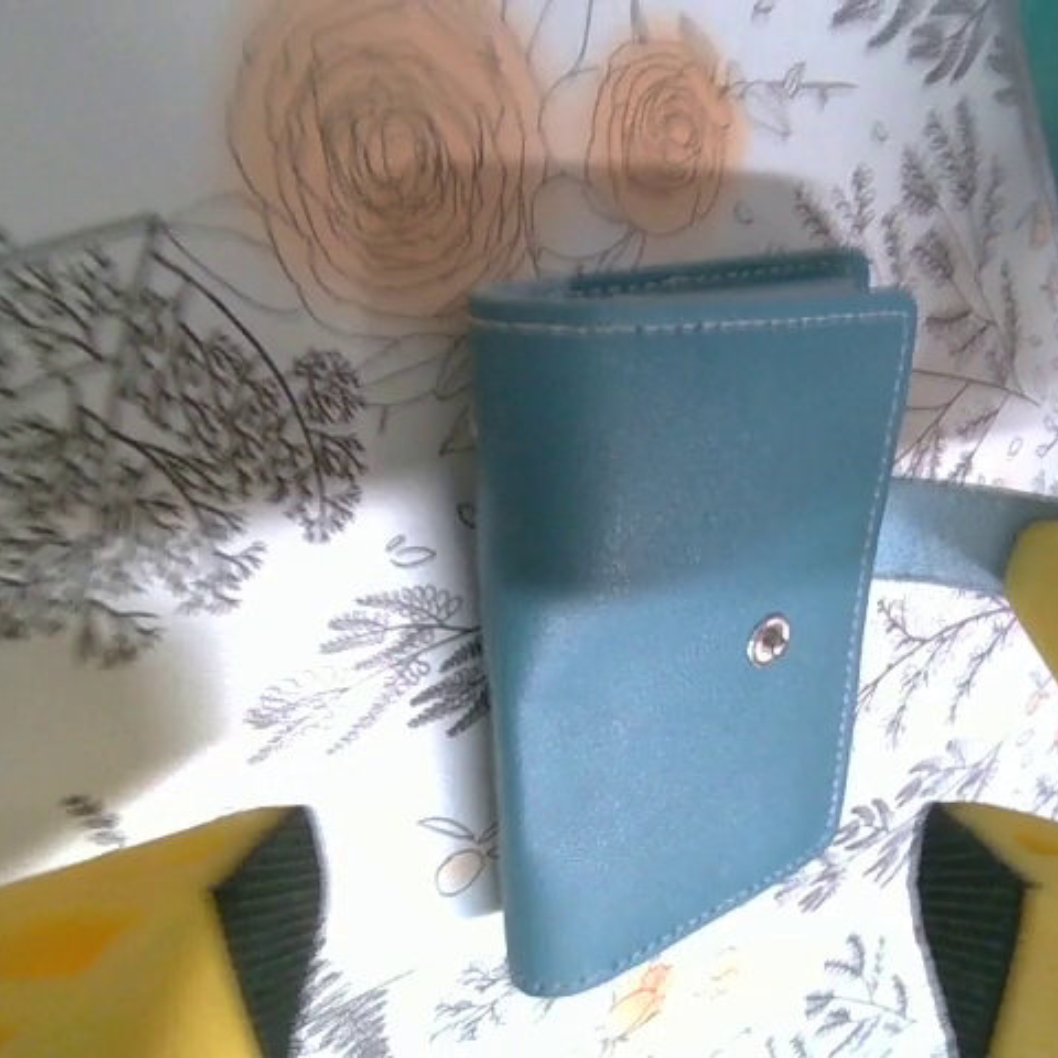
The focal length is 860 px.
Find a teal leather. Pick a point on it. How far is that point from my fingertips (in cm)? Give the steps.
Where the fingertips would meet: at (619, 844), depth ≈ 9.4 cm
Teal leather: at (691, 424), depth ≈ 11.0 cm
Forward = object depth − fingertip depth = 11.0 − 9.4 = 1.6 cm
Right of the fingertips ≈ 0.9 cm
Down from the fingertips ≈ -4.8 cm
Distance = √(forward² + right² + down²) = √(1.6² + 0.9² + (-4.8)²) = 5.1 cm
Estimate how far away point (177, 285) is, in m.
0.089
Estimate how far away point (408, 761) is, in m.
0.123
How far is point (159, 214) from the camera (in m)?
0.087
